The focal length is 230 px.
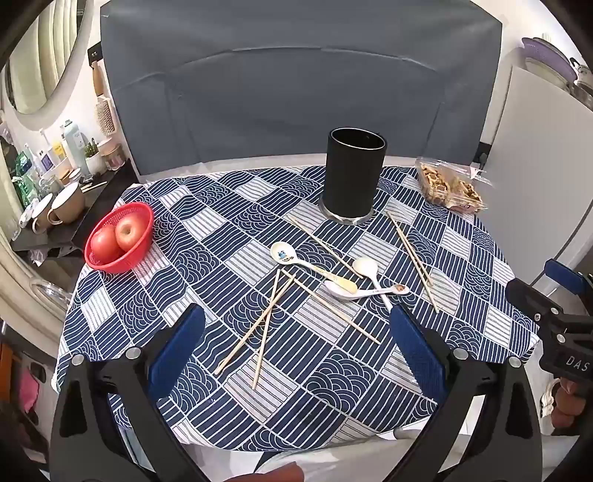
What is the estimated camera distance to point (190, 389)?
234 millimetres

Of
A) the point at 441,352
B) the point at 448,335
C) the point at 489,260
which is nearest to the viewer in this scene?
the point at 441,352

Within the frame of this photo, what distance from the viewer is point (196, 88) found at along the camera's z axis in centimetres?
43.8

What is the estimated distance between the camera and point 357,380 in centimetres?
25.1

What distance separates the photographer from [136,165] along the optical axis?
57.4 cm

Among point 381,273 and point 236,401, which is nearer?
point 236,401

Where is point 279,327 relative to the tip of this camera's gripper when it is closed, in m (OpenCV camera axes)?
(-0.022, 0.086, 0.174)

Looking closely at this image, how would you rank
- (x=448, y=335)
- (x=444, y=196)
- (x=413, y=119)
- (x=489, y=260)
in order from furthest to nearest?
(x=413, y=119) → (x=444, y=196) → (x=489, y=260) → (x=448, y=335)

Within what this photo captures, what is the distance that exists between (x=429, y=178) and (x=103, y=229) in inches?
29.74

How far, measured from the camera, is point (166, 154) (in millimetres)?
565

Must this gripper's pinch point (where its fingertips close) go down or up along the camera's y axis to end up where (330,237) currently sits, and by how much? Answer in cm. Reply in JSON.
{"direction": "up", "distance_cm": 4.2}

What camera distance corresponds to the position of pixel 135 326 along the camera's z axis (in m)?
0.286

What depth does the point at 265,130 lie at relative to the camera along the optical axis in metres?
0.555

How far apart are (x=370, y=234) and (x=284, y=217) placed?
0.172 metres

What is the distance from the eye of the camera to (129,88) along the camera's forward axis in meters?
0.387

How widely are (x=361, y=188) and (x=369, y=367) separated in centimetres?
29.2

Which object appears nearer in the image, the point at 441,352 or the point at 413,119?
the point at 441,352

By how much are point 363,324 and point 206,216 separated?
366 millimetres

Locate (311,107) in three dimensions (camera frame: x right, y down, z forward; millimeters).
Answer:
(41, -343, 511)

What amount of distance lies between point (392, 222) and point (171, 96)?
0.624 meters

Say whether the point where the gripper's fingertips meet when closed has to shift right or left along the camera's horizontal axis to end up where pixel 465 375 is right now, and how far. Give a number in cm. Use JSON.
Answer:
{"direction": "right", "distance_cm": 5.7}

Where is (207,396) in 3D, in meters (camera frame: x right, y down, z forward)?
(-0.114, 0.201, 0.230)

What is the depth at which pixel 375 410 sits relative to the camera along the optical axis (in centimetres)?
22.0

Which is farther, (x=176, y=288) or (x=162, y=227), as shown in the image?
(x=162, y=227)

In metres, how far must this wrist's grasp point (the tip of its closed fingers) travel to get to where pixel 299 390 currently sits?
0.190

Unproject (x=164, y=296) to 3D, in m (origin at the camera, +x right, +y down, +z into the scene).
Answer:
(-0.218, 0.091, 0.327)

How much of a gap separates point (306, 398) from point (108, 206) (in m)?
0.643
